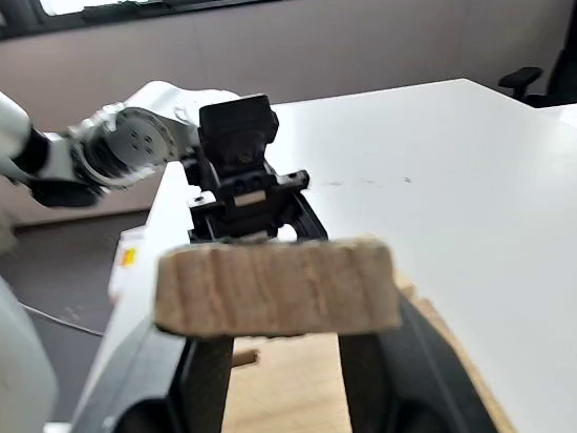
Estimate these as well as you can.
depth at the spot at column 187, row 308: 60 millimeters
more distant of the spot at column 384, row 249 / the spot at column 218, row 229: the spot at column 218, row 229
the spot at column 220, row 393-the spot at column 18, row 418 closer to camera: the spot at column 220, row 393
the spot at column 5, row 139 camera range: 303 millimeters
